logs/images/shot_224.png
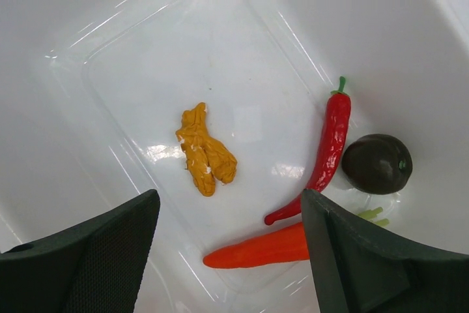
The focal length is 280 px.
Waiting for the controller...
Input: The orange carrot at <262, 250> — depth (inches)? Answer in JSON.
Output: {"answer_in": 11.2}
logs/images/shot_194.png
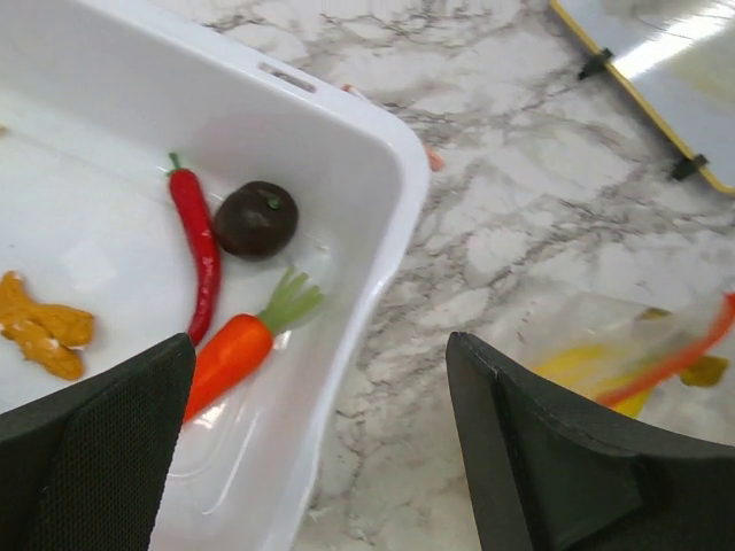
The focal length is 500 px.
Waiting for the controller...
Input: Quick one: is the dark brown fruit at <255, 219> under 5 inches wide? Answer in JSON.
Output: {"answer": true}
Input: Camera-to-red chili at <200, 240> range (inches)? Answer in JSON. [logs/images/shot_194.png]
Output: {"answer_in": 15.4}
